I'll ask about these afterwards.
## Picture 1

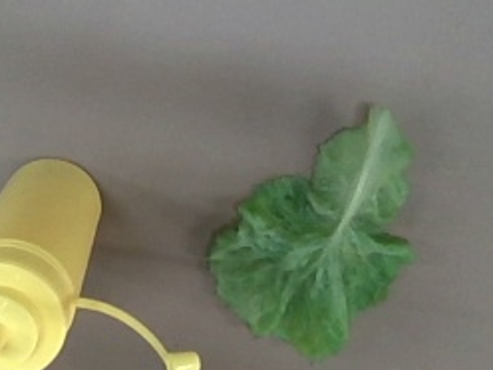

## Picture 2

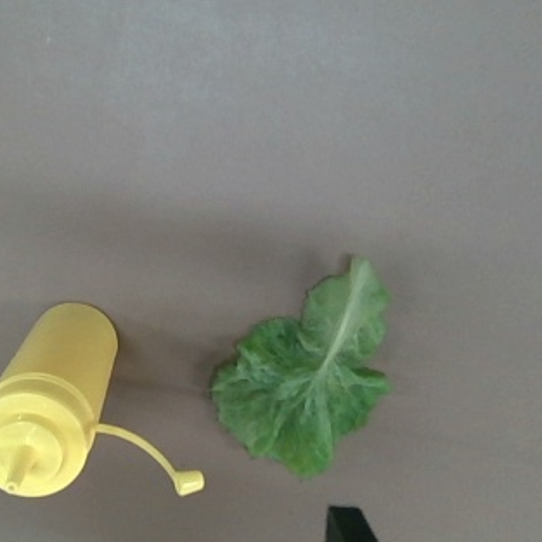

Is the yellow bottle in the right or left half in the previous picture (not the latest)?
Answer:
left
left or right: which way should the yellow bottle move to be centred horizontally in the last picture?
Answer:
right
